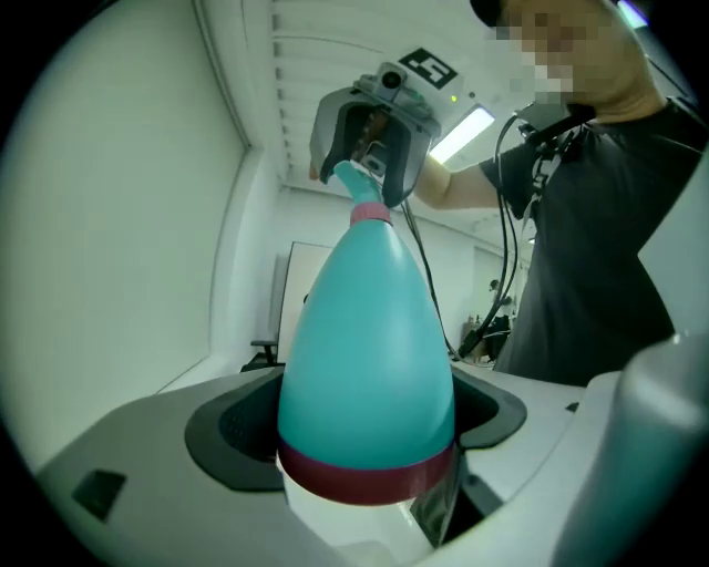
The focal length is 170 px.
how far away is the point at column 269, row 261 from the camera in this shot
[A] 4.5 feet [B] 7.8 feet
B
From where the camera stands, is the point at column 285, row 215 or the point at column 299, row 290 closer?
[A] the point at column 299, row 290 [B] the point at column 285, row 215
A
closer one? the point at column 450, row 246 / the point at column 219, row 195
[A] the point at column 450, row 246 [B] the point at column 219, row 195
B
